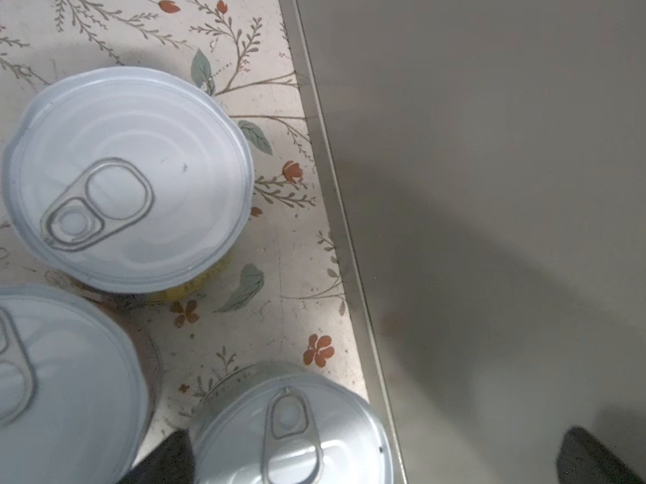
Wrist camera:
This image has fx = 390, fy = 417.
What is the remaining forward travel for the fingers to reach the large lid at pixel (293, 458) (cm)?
Roughly 2.7 cm.
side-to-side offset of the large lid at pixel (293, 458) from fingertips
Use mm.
28 mm left or so.
